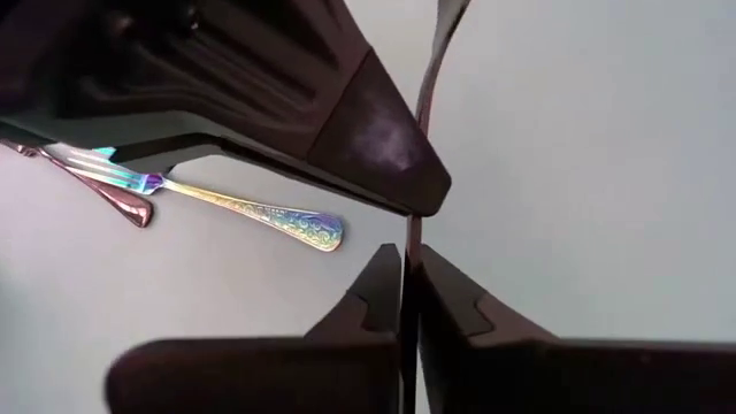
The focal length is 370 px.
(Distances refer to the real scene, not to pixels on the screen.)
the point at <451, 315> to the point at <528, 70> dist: 16 centimeters.
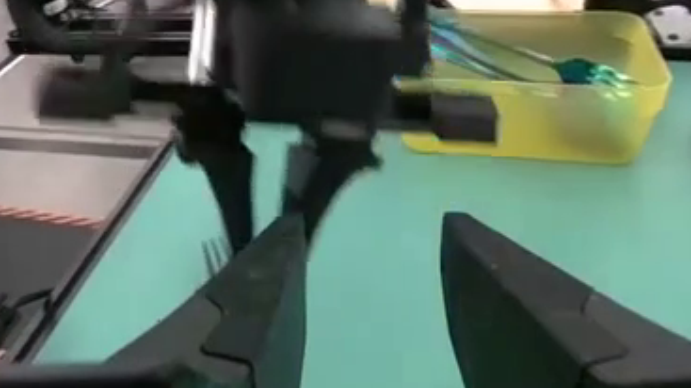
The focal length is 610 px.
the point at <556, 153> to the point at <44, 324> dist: 36 centimeters.
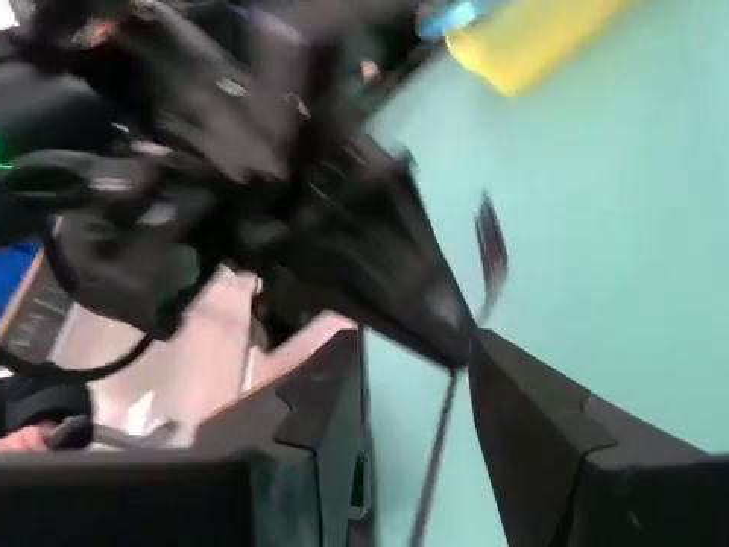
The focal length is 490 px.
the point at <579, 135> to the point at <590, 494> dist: 32 centimeters.
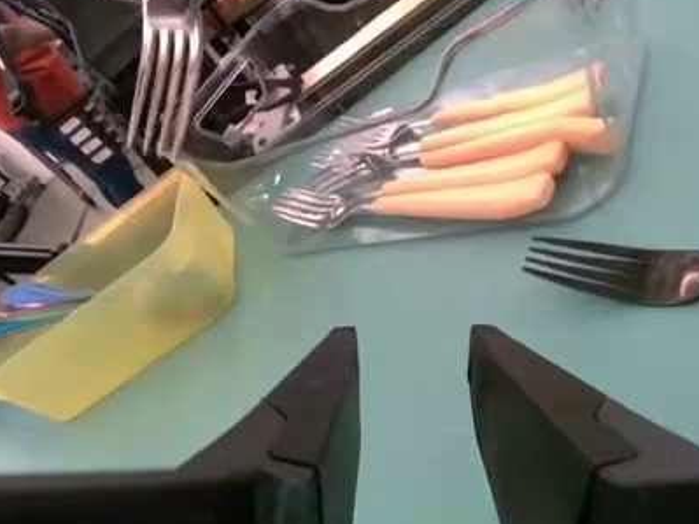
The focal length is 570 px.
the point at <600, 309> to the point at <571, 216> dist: 6 centimeters.
